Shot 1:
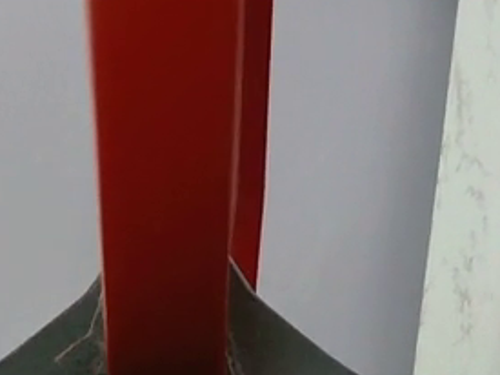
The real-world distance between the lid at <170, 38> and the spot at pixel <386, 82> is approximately 85.1cm.
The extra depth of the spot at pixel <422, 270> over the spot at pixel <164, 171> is 81.7cm.
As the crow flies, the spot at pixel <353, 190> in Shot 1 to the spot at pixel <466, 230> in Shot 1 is 18.7cm.
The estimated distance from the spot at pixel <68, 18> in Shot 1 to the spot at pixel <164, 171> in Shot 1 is 83.2cm.
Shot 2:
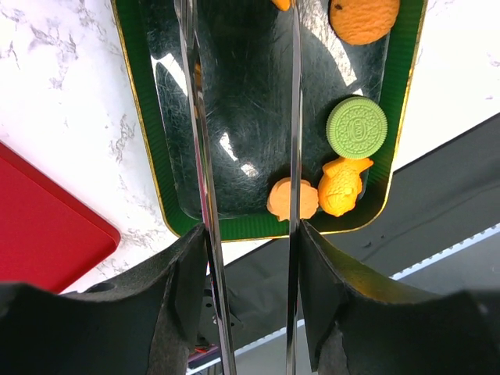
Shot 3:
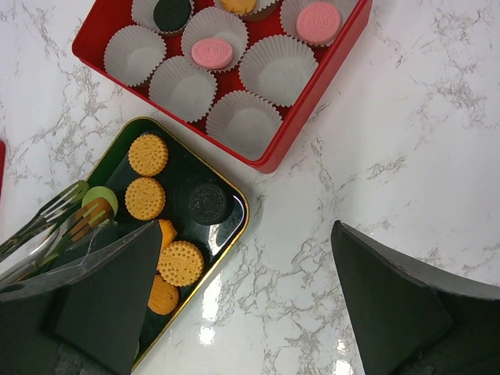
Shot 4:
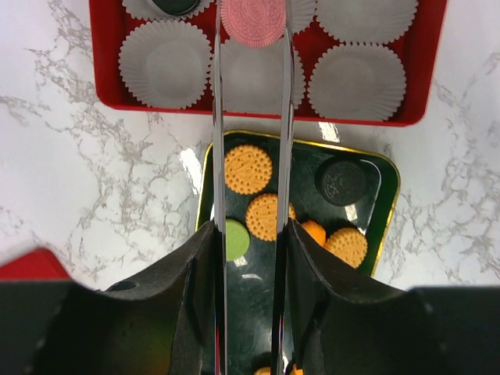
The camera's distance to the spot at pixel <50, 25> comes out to 26.9cm.
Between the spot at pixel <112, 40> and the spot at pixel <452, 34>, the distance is 29.0cm.
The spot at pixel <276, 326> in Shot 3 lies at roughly 31.0cm from the camera.
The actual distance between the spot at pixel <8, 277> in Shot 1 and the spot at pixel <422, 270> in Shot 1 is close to 49.7cm.
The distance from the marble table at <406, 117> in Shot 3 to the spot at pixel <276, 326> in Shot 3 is 24.5cm.
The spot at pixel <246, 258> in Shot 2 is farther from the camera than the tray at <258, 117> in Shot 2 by 7.4cm.
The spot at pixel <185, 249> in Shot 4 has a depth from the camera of 10.5cm.
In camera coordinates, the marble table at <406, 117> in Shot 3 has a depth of 29.5cm.
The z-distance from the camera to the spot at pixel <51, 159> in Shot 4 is 30.0cm.
